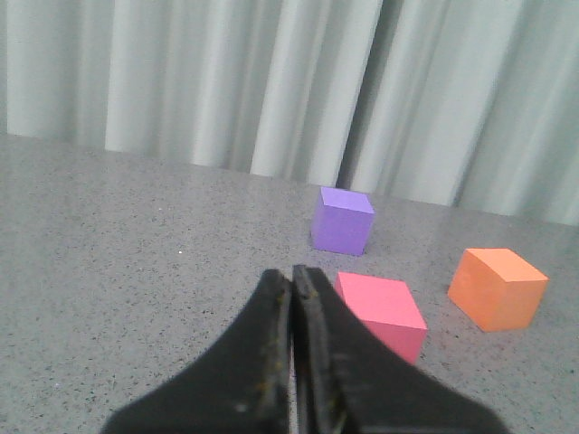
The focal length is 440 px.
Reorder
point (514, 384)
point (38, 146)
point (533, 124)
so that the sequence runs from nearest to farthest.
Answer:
point (514, 384) → point (38, 146) → point (533, 124)

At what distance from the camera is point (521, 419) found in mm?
347

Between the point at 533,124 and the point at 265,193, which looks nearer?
the point at 265,193

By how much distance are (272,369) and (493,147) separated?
797 millimetres

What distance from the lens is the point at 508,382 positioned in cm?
38.4

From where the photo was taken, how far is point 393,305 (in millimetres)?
345

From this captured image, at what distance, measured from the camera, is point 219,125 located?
71.6 cm

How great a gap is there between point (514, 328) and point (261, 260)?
0.886ft

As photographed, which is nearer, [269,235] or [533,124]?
[269,235]

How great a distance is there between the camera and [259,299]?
0.332 feet

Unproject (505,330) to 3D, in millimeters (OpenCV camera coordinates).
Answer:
(218, 135, 453)

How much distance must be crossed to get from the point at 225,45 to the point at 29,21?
0.274 metres

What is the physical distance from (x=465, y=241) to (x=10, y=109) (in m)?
0.696

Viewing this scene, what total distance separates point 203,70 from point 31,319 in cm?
44.7

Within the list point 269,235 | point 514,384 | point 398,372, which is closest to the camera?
point 398,372

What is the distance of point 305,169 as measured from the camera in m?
0.763

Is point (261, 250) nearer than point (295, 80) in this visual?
Yes

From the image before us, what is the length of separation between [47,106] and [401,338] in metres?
0.632

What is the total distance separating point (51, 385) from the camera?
0.291m

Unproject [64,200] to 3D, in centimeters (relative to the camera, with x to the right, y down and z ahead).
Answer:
(-26.4, 0.4, 52.3)

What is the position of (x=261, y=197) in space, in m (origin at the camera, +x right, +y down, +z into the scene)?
(-0.041, 0.001, 0.647)

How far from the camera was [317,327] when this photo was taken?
0.087 metres

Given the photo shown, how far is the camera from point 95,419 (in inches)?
10.86
